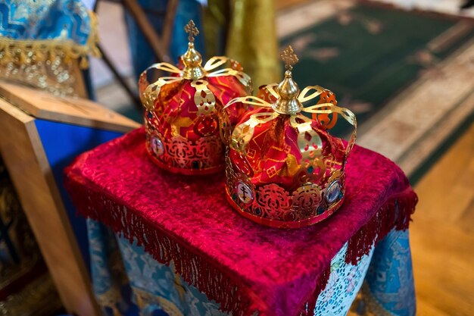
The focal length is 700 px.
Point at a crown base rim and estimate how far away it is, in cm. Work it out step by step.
Pixel: (285, 223)
Edges: (227, 201), (332, 214)
Size in pixels = √((332 − 227)² + (214 − 201)²) = 106 px
Physical size ≈ 17.0 cm
Distance from the camera = focal length × physical size / size in pixels = 700 × 17.0 / 106 = 112.3 cm
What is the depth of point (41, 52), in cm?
143.7
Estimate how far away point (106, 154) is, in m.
1.315
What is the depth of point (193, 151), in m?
1.220
